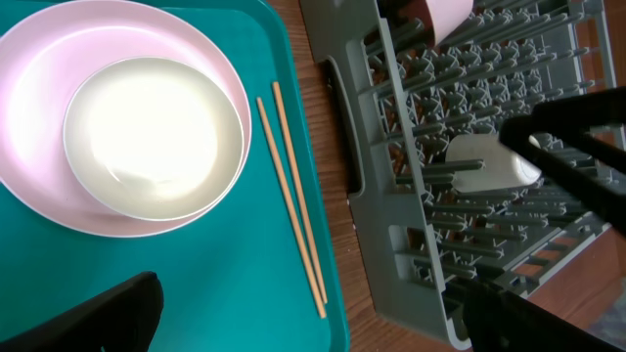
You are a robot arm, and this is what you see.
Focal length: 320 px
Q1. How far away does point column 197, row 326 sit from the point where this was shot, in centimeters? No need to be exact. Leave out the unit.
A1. 28

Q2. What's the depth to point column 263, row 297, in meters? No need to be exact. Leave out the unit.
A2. 0.31

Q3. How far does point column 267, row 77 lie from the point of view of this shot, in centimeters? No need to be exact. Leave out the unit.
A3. 32

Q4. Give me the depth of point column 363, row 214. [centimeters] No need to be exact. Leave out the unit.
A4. 34

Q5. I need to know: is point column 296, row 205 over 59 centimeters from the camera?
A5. No

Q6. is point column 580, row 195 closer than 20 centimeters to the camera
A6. Yes

